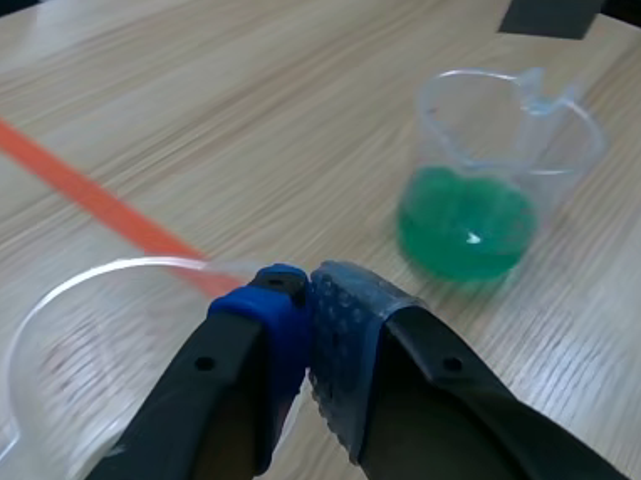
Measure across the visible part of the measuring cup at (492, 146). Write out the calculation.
True size ≈ 12.4 cm
Edge pixels: (408, 254), (541, 84)
Size in pixels = sqrt((541 - 408)^2 + (254 - 84)^2) = 216 px
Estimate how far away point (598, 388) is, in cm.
32.6
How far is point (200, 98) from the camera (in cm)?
47.8
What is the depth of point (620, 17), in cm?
70.3
